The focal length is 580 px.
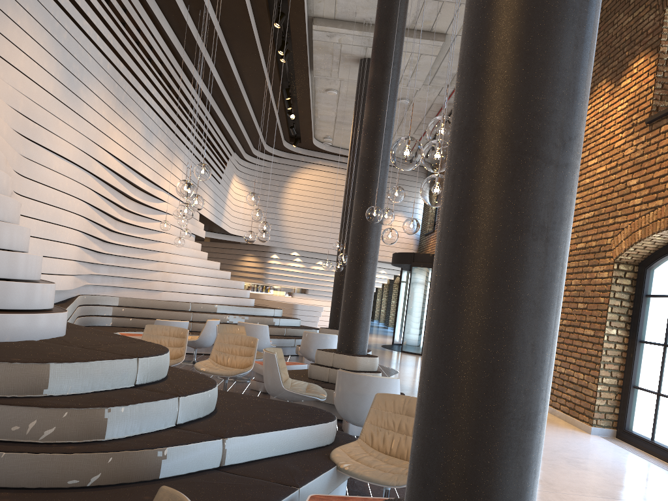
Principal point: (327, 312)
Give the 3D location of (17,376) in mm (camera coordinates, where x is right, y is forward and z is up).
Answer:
(-1480, 2752, -303)

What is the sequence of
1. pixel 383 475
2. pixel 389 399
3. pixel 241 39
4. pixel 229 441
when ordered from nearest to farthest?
pixel 229 441 → pixel 383 475 → pixel 389 399 → pixel 241 39

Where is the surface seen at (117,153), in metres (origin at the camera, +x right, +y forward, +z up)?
(-2.82, 7.71, 2.13)

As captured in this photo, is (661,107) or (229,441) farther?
(661,107)

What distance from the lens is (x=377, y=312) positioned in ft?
113

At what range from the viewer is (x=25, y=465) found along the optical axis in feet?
8.41

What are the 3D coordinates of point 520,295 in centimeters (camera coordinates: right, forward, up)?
(51, 152, 4)

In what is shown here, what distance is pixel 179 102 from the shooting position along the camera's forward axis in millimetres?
11009

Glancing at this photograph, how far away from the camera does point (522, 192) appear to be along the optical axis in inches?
59.6

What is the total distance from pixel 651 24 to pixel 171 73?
7.31 meters

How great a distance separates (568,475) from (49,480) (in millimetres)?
4435

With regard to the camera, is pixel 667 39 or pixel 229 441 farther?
pixel 667 39

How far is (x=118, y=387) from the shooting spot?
3.22m

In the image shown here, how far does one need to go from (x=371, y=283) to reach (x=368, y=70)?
19.9 ft

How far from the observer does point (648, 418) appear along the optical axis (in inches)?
267

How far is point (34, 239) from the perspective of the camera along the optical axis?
5741 mm

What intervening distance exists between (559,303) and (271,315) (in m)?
11.3

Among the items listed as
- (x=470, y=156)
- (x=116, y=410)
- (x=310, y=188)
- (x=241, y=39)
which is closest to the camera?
(x=470, y=156)

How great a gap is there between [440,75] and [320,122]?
16.3 feet

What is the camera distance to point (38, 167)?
566 cm

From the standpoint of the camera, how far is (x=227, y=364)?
7050 mm

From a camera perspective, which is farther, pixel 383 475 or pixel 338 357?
pixel 338 357

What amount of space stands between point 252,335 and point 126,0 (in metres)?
5.11
